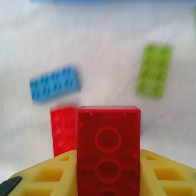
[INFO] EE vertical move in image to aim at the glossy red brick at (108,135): Up.
